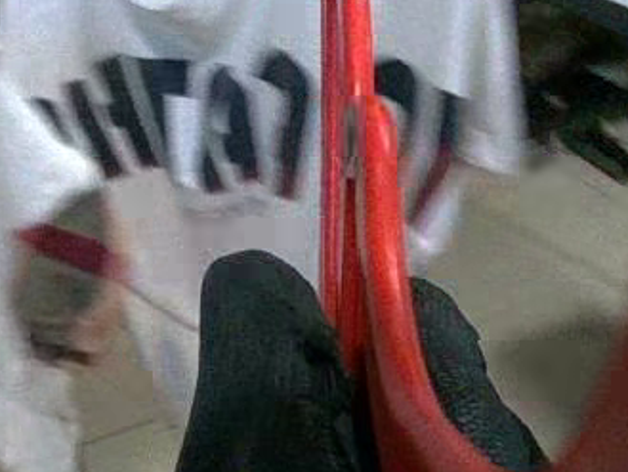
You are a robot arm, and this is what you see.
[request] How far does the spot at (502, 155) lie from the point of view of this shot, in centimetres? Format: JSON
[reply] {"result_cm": 50.3}
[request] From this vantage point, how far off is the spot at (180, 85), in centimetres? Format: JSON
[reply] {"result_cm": 52.9}
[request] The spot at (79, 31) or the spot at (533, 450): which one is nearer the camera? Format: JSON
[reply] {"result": "spot at (533, 450)"}
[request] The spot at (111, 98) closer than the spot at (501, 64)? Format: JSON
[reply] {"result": false}
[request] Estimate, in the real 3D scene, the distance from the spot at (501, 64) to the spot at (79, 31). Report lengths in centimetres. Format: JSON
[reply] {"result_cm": 27.5}
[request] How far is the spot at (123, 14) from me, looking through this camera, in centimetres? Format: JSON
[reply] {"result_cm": 49.9}
